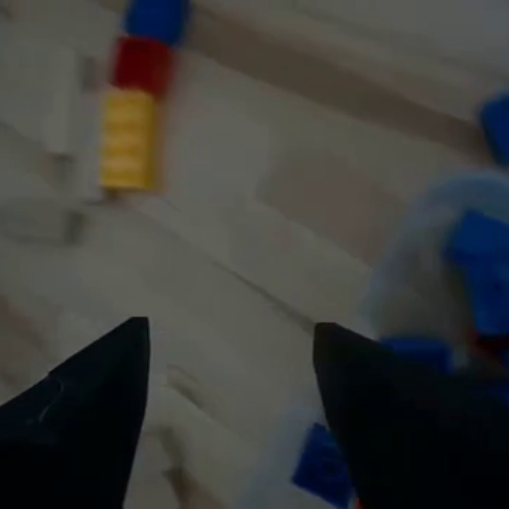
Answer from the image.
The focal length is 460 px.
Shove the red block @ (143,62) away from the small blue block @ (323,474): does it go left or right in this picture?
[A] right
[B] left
B
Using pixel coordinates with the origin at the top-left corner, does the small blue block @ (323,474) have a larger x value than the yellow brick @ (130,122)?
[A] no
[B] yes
B
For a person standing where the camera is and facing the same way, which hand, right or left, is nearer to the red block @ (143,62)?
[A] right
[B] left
B
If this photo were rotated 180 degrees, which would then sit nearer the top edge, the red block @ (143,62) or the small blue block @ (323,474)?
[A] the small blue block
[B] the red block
A
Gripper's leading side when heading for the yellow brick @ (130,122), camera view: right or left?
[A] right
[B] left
B
